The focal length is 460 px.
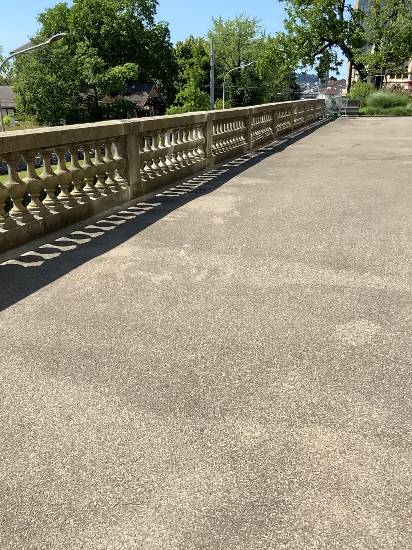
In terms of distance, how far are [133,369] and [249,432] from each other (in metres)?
0.80

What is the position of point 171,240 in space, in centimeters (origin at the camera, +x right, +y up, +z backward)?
(-35, 29, -475)

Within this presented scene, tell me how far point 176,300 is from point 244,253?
46.6 inches

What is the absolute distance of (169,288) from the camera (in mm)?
3650

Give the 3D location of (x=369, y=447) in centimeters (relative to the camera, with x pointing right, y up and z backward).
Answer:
(73, -79, -204)

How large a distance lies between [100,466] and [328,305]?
206cm

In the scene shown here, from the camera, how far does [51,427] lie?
84.1 inches

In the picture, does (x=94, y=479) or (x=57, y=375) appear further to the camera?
(x=57, y=375)

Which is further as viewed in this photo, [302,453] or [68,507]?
[302,453]

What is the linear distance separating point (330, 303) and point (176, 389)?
59.5 inches

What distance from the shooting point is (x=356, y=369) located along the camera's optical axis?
2.60 metres

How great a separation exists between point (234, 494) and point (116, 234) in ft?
11.8

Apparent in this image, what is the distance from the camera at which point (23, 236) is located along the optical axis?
4.86 m

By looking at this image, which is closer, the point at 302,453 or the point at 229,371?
the point at 302,453

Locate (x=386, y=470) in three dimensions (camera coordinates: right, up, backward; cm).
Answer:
(76, -84, -191)

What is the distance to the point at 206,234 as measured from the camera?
195 inches

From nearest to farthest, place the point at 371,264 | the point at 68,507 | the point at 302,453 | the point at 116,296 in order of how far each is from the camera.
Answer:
the point at 68,507 → the point at 302,453 → the point at 116,296 → the point at 371,264

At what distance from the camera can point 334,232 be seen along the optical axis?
16.3ft

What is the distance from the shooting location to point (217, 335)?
297 cm

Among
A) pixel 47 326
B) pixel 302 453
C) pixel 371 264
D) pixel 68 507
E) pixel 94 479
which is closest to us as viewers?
pixel 68 507

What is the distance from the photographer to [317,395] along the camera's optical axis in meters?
2.38

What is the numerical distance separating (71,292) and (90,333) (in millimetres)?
709

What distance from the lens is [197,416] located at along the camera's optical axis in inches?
87.4
